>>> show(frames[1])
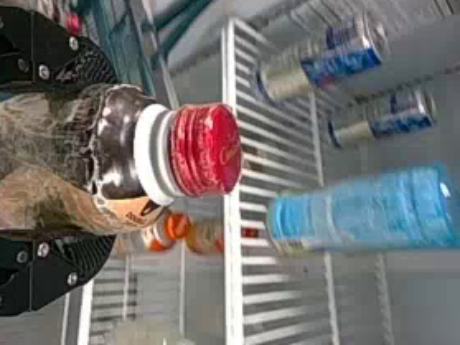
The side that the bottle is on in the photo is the right.
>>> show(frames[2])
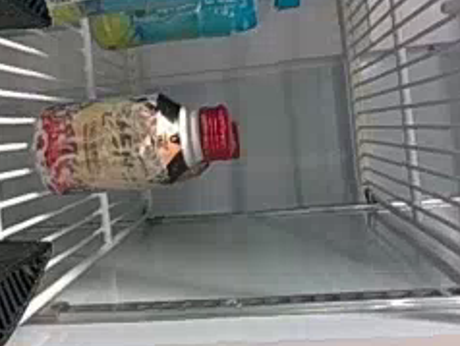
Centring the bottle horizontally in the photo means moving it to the right.
